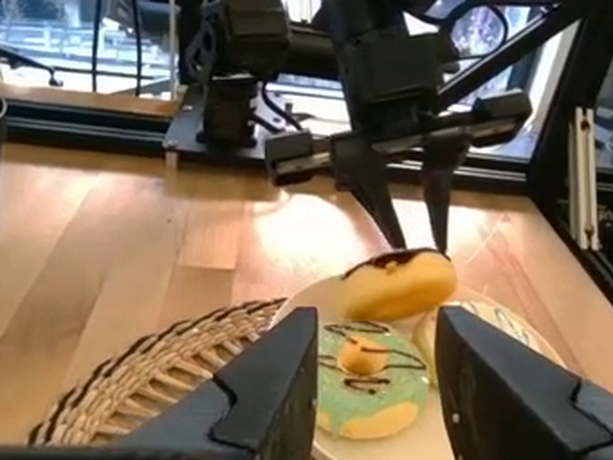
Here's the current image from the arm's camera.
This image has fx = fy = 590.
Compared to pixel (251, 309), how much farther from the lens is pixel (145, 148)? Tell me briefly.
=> 19.8 cm more distance.
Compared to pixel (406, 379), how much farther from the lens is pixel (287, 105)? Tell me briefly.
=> 39.8 cm more distance.
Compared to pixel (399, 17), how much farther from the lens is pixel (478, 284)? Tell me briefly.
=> 10.1 cm more distance.
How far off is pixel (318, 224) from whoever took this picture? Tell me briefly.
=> Maybe 55.1 cm.
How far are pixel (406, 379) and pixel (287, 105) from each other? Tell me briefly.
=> roughly 47.2 cm
